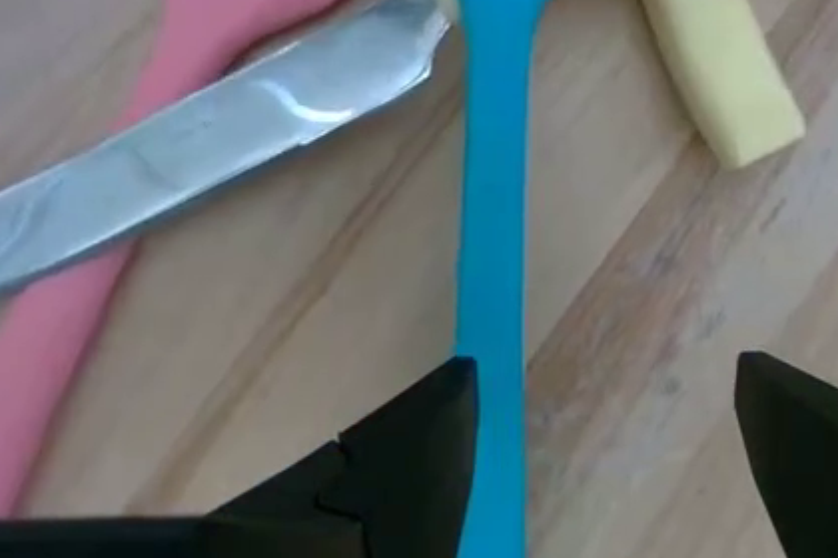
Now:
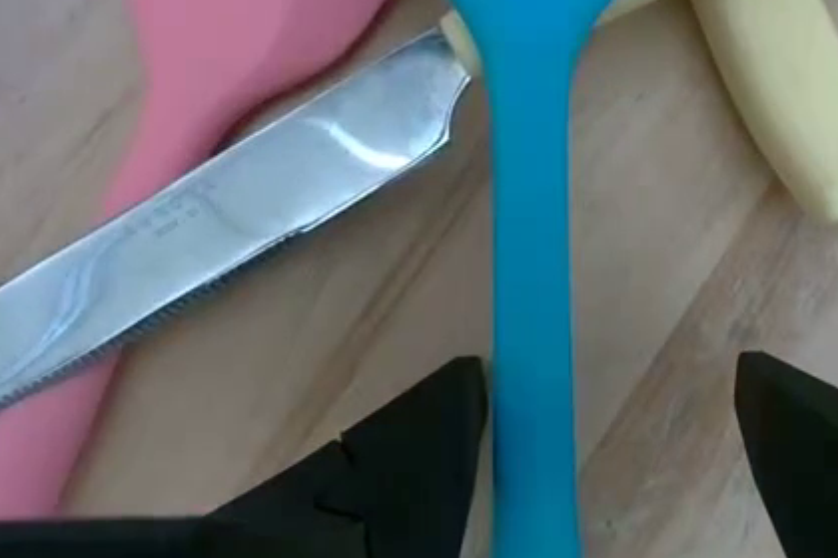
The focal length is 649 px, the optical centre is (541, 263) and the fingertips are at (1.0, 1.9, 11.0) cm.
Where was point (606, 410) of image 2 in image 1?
[547, 321]
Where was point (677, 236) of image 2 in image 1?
[615, 174]
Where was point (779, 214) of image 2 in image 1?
[700, 163]
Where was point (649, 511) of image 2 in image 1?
[579, 408]
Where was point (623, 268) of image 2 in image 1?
[569, 200]
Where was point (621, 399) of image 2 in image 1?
[560, 312]
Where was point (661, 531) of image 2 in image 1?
[589, 425]
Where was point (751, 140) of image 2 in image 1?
[678, 97]
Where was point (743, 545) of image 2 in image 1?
[656, 441]
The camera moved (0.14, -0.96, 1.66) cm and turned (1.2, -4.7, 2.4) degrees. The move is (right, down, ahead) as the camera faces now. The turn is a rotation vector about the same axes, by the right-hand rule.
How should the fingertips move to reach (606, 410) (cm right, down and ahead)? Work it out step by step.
In image 1: (547, 321)
Lens distortion: small
Without the rotation = (547, 321) rotated by (-1.2, 4.7, -2.4) degrees = (603, 334)
Disparity in y = 334 − 410 = -76 px
Pixels from centre = 334 − 263 = 71 px
Depth = (focal length × move down − pixels from centre × move ahead) ÷ disparity = (649 × (-0.96) − 71 × 1.66) ÷ (-76) = (-623.04 − 117.86) ÷ (-76) = -740.9 ÷ (-76) = 9.7 cm
Right of the camera = (x − centre x) × depth ÷ focal length = (606 − 541) × 9.7 ÷ 649 = 1.0 cm
Down from the camera = (y − centre y) × depth ÷ focal length = (410 − 263) × 9.7 ÷ 649 = 2.2 cm
Offset = (right, down, depth) − fingertips = (1.0, 2.2, 9.7) − (1.0, 1.9, 11.0) = (0.0, 0.3, -1.3) cm
If I closed now, would that point be between the fingertips? yes
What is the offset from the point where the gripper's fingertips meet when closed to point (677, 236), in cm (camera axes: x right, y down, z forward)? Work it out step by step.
In image 1: (615, 174)
Lens distortion: small
Without the rotation = (615, 174) rotated by (-1.2, 4.7, -2.4) degrees = (666, 183)
Disparity in y = 183 − 236 = -53 px
Pixels from centre = 183 − 263 = -80 px
Depth = (focal length × move down − pixels from centre × move ahead) ÷ disparity = (649 × (-0.96) − (-80) × 1.66) ÷ (-53) = (-623.04 − (-132.8)) ÷ (-53) = -490.24 ÷ (-53) = 9.2 cm
Right of the camera = (x − centre x) × depth ÷ focal length = (677 − 541) × 9.2 ÷ 649 = 1.9 cm
Down from the camera = (y − centre y) × depth ÷ focal length = (236 − 263) × 9.2 ÷ 649 = -0.4 cm
Offset = (right, down, depth) − fingertips = (1.9, -0.4, 9.2) − (1.0, 1.9, 11.0) = (0.9, -2.3, -1.8) cm
If I closed now, would that point be between the fingertips? no
